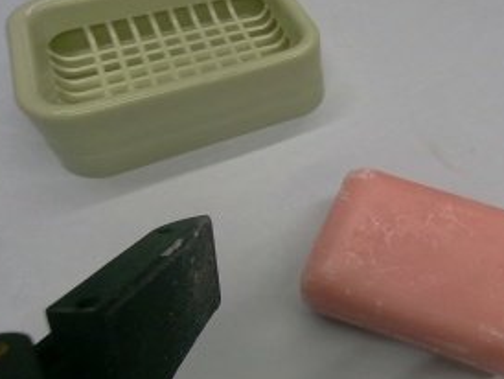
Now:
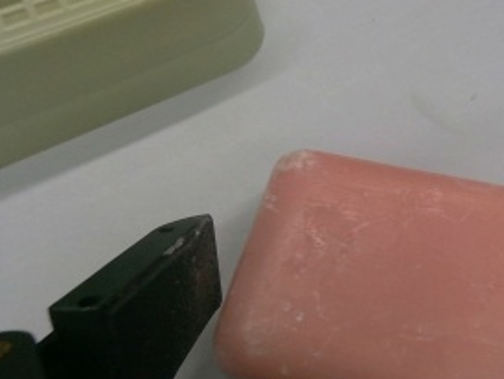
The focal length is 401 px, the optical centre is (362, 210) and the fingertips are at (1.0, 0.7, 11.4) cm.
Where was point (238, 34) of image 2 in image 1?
[308, 93]
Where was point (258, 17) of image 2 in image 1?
[323, 82]
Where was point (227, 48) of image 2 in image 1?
[301, 101]
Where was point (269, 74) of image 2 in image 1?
[328, 120]
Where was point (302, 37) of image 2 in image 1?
[352, 97]
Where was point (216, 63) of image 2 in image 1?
[291, 110]
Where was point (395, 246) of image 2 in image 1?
[417, 231]
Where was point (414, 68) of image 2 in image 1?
[432, 126]
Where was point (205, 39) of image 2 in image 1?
[288, 94]
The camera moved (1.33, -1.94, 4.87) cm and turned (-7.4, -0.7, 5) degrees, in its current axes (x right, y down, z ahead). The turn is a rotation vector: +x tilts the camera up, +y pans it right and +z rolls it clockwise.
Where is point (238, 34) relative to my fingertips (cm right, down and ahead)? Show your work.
Match in image 1: (308, 93)
Lens distortion: small
Corrected for the turn = (308, 93) rotated by (7.4, 0.7, -5) degrees = (298, 40)
Shift in x = 298 - 238 = 60 px
Pixels from centre = 298 - 362 = -64 px
Depth = (focal length * move right - pixels from centre * move ahead) / shift = (401 * 1.33 - (-64) * 4.87) / 60 = (533.33 - (-311.68)) / 60 = 845.01 / 60 = 14.1 cm
Right of the camera = (x - centre x) * depth / focal length = (238 - 362) * 14.1 / 401 = -4.4 cm
Down from the camera = (y - centre y) * depth / focal length = (34 - 210) * 14.1 / 401 = -6.2 cm
From the fingertips = (right, down, depth) - fingertips = (-4.4, -6.2, 14.1) - (1.0, 0.7, 11.4) = (-5.4, -6.9, 2.7) cm
Between the fingers? no
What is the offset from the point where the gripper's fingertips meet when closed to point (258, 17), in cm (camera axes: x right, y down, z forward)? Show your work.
Match in image 1: (323, 82)
Lens distortion: small
Corrected for the turn = (323, 82) rotated by (7.4, 0.7, -5) degrees = (312, 26)
Shift in x = 312 - 258 = 54 px
Pixels from centre = 312 - 362 = -50 px
Depth = (focal length * move right - pixels from centre * move ahead) / shift = (401 * 1.33 - (-50) * 4.87) / 54 = (533.33 - (-243.5)) / 54 = 776.83 / 54 = 14.4 cm
Right of the camera = (x - centre x) * depth / focal length = (258 - 362) * 14.4 / 401 = -3.7 cm
Down from the camera = (y - centre y) * depth / focal length = (17 - 210) * 14.4 / 401 = -6.9 cm
From the fingertips = (right, down, depth) - fingertips = (-3.7, -6.9, 14.4) - (1.0, 0.7, 11.4) = (-4.7, -7.6, 3.0) cm
Between the fingers? no
